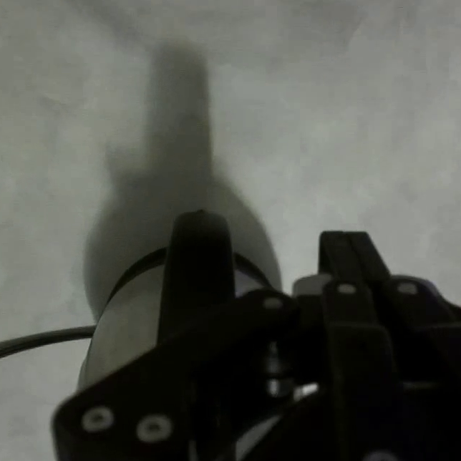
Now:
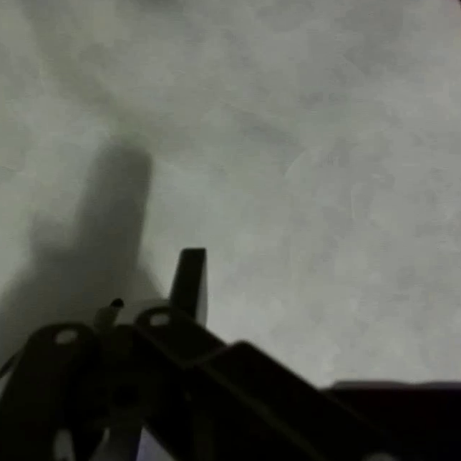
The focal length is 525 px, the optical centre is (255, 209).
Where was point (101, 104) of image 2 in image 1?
[142, 17]
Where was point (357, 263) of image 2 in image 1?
[444, 131]
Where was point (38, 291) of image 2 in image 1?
[127, 218]
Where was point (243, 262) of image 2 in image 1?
[320, 153]
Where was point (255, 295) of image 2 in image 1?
[340, 185]
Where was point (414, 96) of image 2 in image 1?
out of view
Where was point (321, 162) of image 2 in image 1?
[386, 27]
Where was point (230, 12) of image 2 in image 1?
out of view
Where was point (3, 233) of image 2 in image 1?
[81, 167]
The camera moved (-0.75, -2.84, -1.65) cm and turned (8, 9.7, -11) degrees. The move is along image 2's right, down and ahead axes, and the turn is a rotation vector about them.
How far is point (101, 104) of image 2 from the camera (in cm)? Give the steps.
Same point in image 1: (142, 17)
Lens distortion: small
With the camera's turn undone = (142, 17) rotated by (-8, -9.7, 11) degrees = (85, 63)
Shift in y = 63 - 104 = -41 px
Pixels from centre = 63 - 209 = -146 px
Depth = (focal length · move down - pixels from centre · move ahead) / shift = (525 · (-2.84) - (-146) · (-1.65)) / (-41) = (-1491 - 240.9) / (-41) = -1731.9 / (-41) = 42.2 cm
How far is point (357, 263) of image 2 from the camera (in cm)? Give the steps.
Same point in image 1: (444, 131)
Lens distortion: small
With the camera's turn undone = (444, 131) rotated by (-8, -9.7, 11) degrees = (352, 234)
Shift in y = 234 - 263 = -29 px
Pixels from centre = 234 - 209 = 25 px
Depth = (focal length · move down - pixels from centre · move ahead) / shift = (525 · (-2.84) - 25 · (-1.65)) / (-29) = (-1491 - (-41.25)) / (-29) = -1449.75 / (-29) = 50.0 cm
